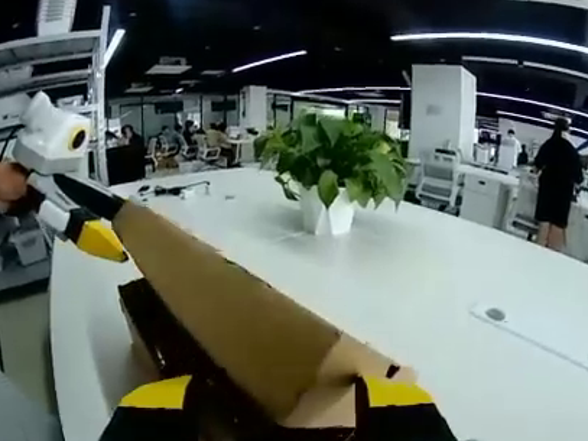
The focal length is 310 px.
Is the spot at (35, 87) nearer to the point the photo was taken from than the spot at (221, 221)? Answer: no
distance from camera to the potted plant at pixel (338, 158)? Answer: ~0.661m
How long would a straight line from the spot at (35, 87) to the potted plant at pixel (338, 158) be? Answer: ~3.681m
How far is the spot at (506, 220) located from the spot at (506, 328)? Answer: ~2.860m
Tell me if the spot at (506, 328) is beyond 0.2m from the camera. Answer: yes
Along the viewing direction, how far away is the spot at (90, 318)? Answer: ~0.374m
